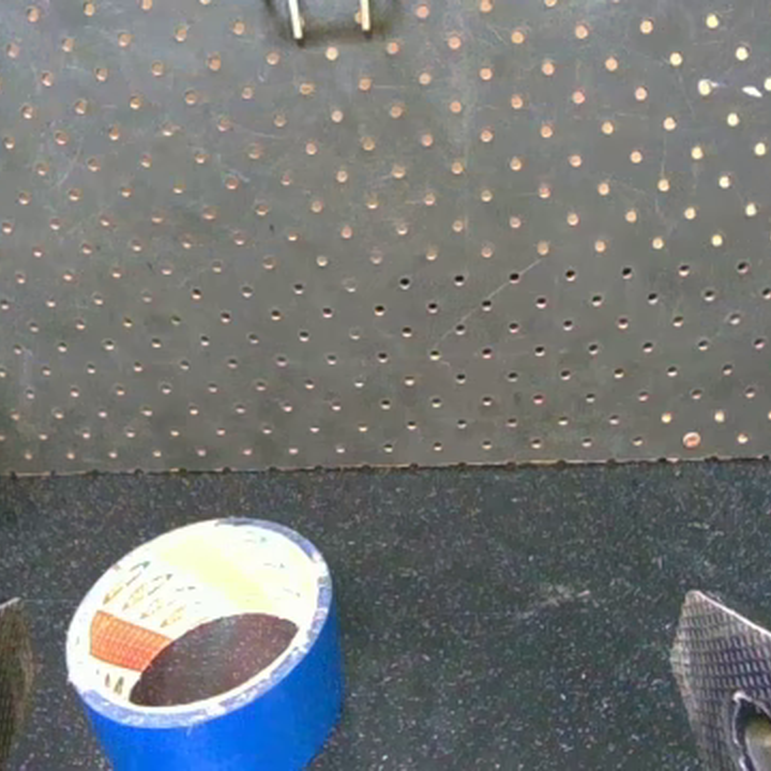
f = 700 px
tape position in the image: (208, 641)
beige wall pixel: not in frame
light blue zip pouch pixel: no light blue zip pouch visible
